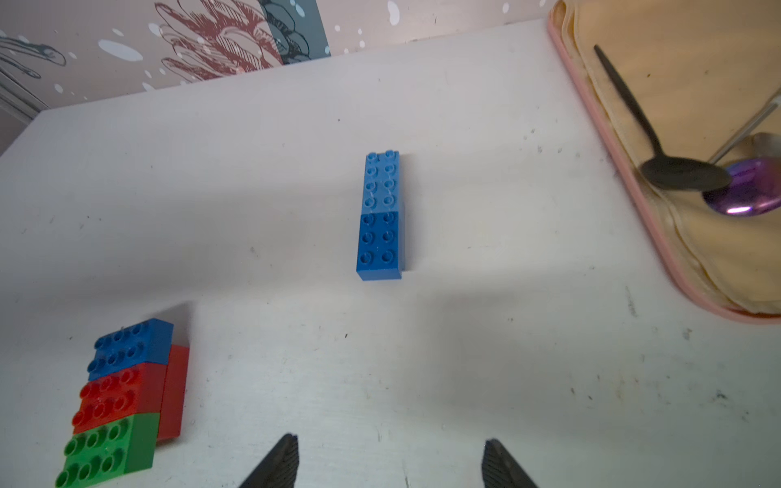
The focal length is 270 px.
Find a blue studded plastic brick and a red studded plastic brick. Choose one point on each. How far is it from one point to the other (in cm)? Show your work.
Blue studded plastic brick: pixel (136, 344), depth: about 19.8 cm
Red studded plastic brick: pixel (123, 393), depth: about 18.6 cm
Difference in the image plane: about 2.7 cm
Depth difference = 19.8 - 18.6 = 1.2 cm
Total distance = sqrt(difference in the image plane^2 + depth difference^2) = sqrt(2.7^2 + 1.2^2) = 3.0 cm
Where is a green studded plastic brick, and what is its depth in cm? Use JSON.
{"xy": [110, 451], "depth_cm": 16.9}
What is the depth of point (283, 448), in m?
0.08
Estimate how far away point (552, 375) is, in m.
0.18
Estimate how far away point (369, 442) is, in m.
0.18
